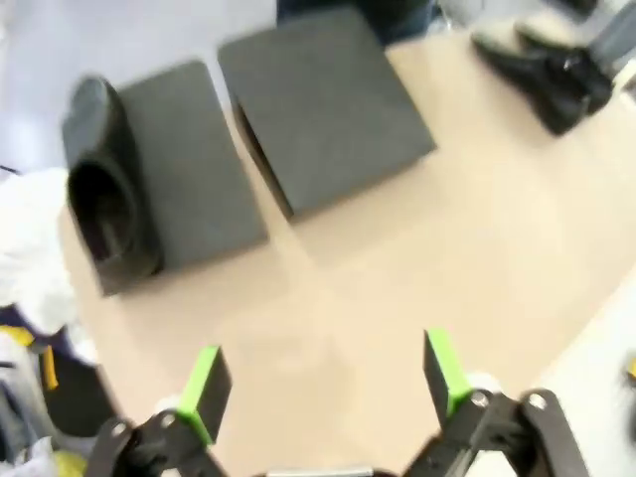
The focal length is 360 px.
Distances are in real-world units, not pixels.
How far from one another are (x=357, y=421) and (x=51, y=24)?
7.576ft

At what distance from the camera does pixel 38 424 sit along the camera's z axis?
103.4cm

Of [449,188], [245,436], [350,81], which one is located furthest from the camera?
[449,188]

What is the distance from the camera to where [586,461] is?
19.67 inches

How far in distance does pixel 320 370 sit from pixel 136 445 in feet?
1.11

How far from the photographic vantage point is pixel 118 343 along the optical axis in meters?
0.41

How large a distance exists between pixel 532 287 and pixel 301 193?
356 millimetres

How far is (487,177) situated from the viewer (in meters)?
0.51

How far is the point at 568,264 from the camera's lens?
47.4cm

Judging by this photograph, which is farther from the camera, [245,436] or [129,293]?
[129,293]

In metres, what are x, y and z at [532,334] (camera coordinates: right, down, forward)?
(0.304, 0.128, 0.441)

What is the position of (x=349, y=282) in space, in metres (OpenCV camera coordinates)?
(0.039, 0.049, 0.453)

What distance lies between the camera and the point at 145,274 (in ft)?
1.13

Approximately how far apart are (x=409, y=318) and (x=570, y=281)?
0.28 meters

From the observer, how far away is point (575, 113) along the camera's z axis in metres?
0.48

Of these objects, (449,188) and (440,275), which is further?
(449,188)

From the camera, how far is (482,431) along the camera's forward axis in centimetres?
8.9

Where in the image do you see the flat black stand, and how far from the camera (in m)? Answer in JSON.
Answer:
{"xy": [194, 164], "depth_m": 0.392}
